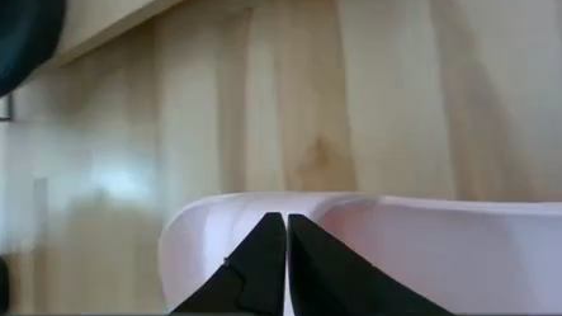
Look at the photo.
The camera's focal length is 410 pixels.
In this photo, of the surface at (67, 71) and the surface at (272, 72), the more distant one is the surface at (67, 71).
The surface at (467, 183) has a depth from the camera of 197mm.
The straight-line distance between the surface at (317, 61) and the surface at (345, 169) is 65mm.
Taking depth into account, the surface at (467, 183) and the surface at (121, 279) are 237mm apart.
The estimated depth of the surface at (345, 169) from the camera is 224mm.
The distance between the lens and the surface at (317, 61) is 239mm.
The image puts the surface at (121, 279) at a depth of 292mm.
